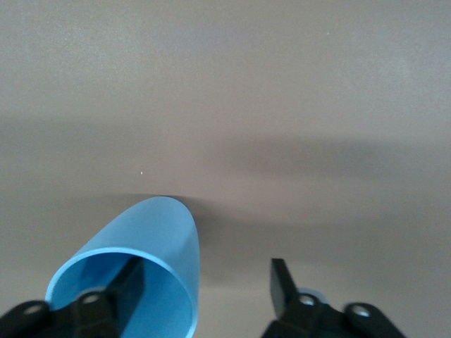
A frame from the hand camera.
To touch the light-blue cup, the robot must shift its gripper 0.033 metres to the left, 0.022 metres up and 0.005 metres forward.
